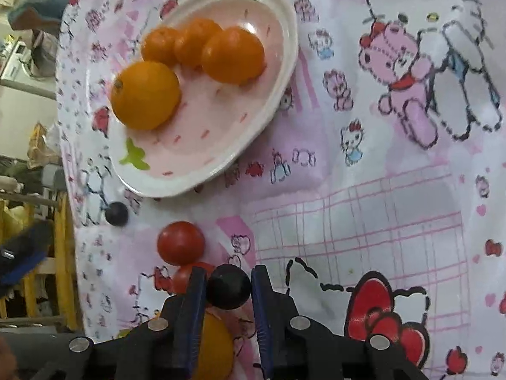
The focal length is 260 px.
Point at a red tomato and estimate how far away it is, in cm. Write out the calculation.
Position in the image: (181, 242)
Opposite edges: (181, 221), (181, 265)
Apparent span = 265 − 221 = 44 px
True span ≈ 3.0 cm
Distance = focal length × true span / apparent span = 260 × 3.0 / 44 = 17.7 cm
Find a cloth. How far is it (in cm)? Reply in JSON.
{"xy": [444, 182], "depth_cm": 8.8}
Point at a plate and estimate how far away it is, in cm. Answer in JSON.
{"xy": [216, 121], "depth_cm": 18.9}
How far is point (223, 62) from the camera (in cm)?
15.3
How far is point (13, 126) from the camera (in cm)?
168.3
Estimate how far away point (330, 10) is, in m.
0.129
